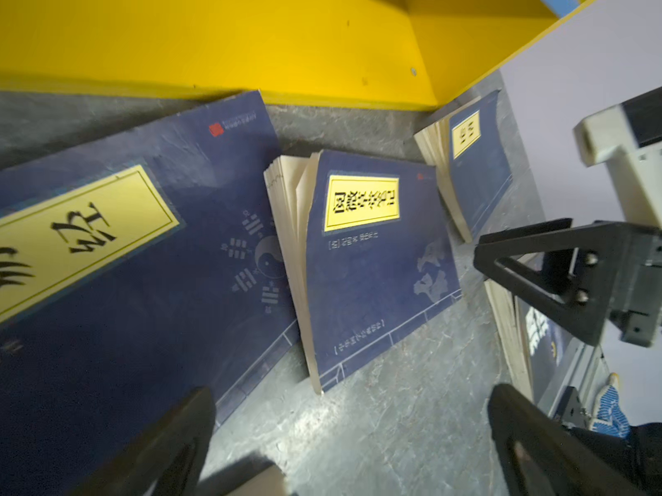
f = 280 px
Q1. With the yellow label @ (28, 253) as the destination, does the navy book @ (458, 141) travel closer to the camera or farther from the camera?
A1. closer

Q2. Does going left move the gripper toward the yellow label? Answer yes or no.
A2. yes

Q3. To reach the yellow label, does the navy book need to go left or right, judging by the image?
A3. left

